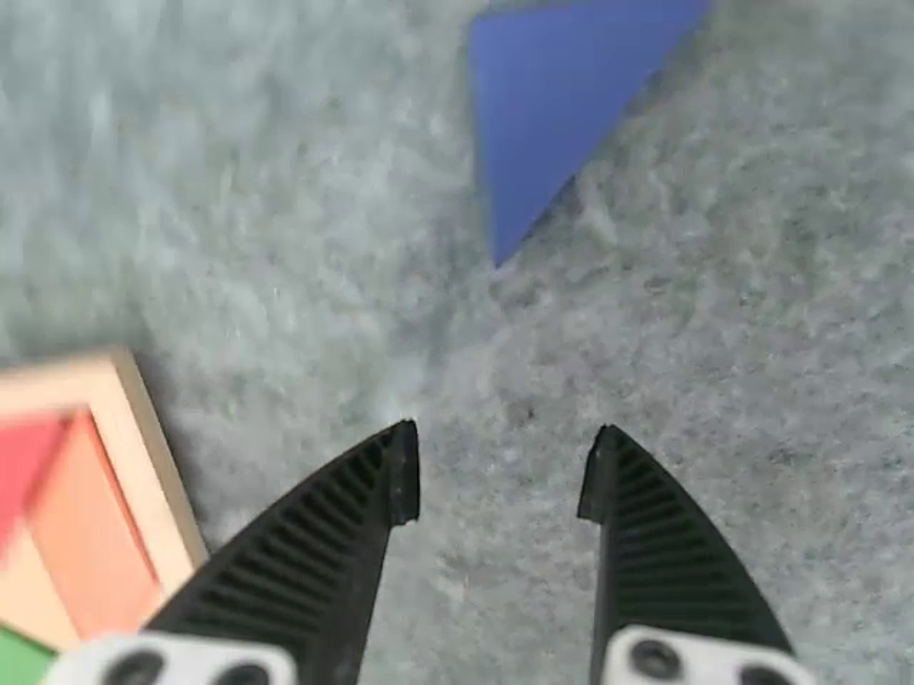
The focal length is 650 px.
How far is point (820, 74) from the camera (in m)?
0.130
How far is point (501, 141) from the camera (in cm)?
13.1
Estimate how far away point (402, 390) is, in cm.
15.6
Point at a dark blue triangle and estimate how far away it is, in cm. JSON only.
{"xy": [571, 99], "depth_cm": 12.8}
